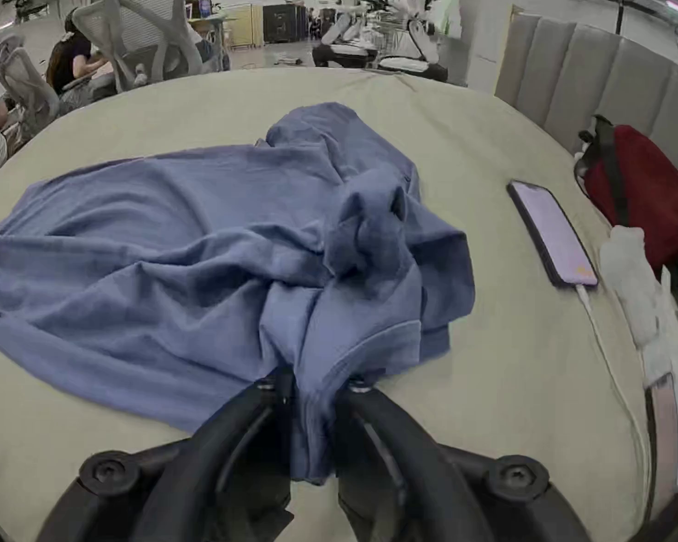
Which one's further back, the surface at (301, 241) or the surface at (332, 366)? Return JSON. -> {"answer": "surface at (301, 241)"}
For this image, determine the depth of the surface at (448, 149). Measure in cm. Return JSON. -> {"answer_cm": 33.1}
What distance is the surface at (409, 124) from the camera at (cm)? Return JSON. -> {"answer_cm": 37.7}
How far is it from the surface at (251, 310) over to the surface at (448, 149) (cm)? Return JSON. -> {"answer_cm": 34.4}
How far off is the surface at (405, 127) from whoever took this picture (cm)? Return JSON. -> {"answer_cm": 36.4}
